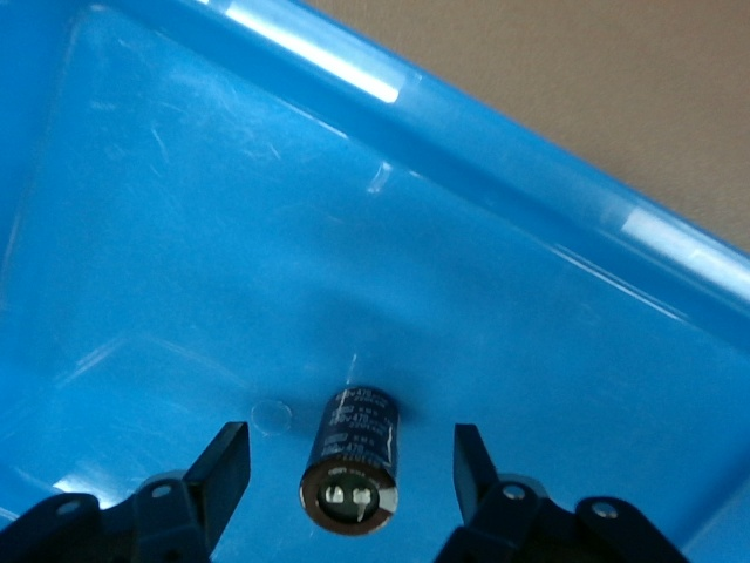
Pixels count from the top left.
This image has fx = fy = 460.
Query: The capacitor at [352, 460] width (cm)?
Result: Around 2.7cm, I'd say.
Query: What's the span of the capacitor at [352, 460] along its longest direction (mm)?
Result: Somewhere around 49mm.
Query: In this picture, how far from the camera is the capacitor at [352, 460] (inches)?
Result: I'd estimate 5.3in.
